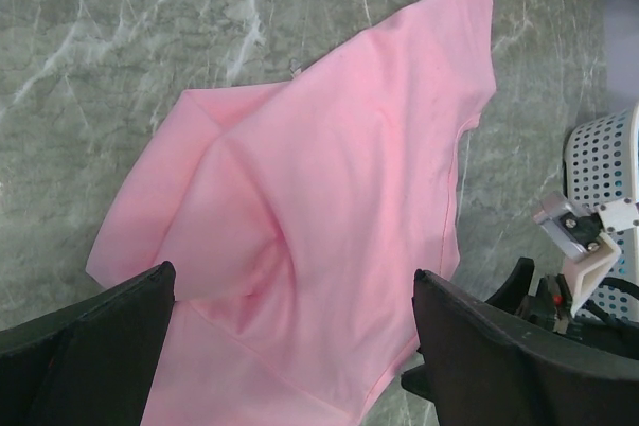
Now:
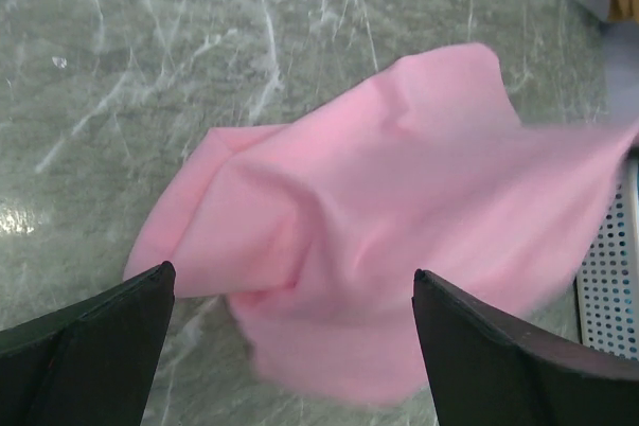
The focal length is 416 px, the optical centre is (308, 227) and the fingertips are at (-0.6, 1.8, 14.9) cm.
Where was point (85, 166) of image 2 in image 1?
[34, 141]
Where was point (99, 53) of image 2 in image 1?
out of view
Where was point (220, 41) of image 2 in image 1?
out of view
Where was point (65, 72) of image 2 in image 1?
out of view
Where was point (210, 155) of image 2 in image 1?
[185, 123]
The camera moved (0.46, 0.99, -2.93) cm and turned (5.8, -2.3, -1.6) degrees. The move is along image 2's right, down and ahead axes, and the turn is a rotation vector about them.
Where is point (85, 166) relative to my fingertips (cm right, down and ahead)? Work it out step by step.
Match in image 1: (34, 141)
Lens distortion: small
Corrected for the turn = (34, 141) rotated by (-5.8, 2.3, 1.6) degrees = (63, 179)
Disparity in x = 63 - 85 = -22 px
Pixels from centre = 63 - 308 = -245 px
Depth = (focal length * move right - pixels from centre * move ahead) / disparity = (416 * 0.46 - (-245) * (-2.93)) / (-22) = (191.36 - 717.85) / (-22) = -526.49 / (-22) = 23.9 cm
Right of the camera = (x - centre x) * depth / focal length = (85 - 308) * 23.9 / 416 = -12.8 cm
Down from the camera = (y - centre y) * depth / focal length = (166 - 227) * 23.9 / 416 = -3.5 cm
From the fingertips = (right, down, depth) - fingertips = (-12.8, -3.5, 23.9) - (-0.6, 1.8, 14.9) = (-12.2, -5.3, 9.0) cm
Between the fingers? no
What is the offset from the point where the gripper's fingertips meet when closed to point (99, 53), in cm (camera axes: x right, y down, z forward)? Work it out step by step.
Match in image 1: out of view, so can't triangulate
Estimated depth ≈ 25.1 cm
Right of the camera ≈ -12.8 cm
Down from the camera ≈ -10.6 cm
From the fingertips = (right, down, depth) - fingertips = (-12.8, -10.6, 25.1) - (-0.6, 1.8, 14.9) = (-12.2, -12.4, 10.2) cm
Between the fingers? no
